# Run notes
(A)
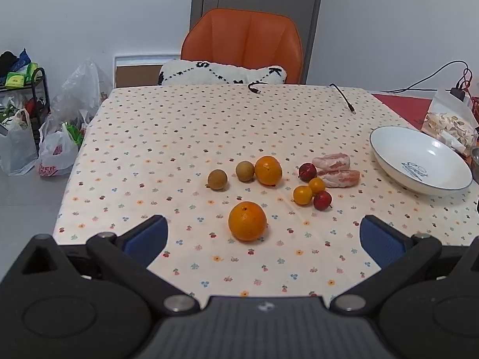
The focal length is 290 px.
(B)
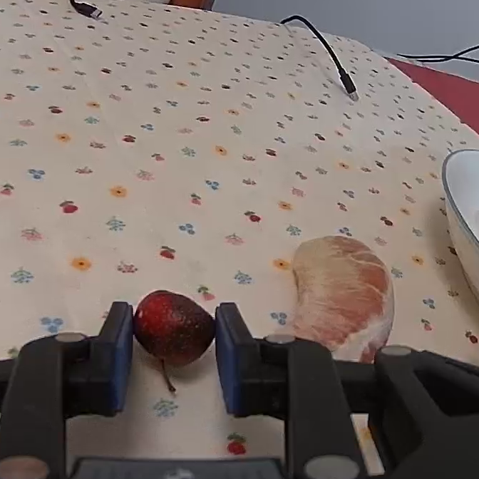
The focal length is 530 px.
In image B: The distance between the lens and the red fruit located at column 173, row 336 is 15 cm.
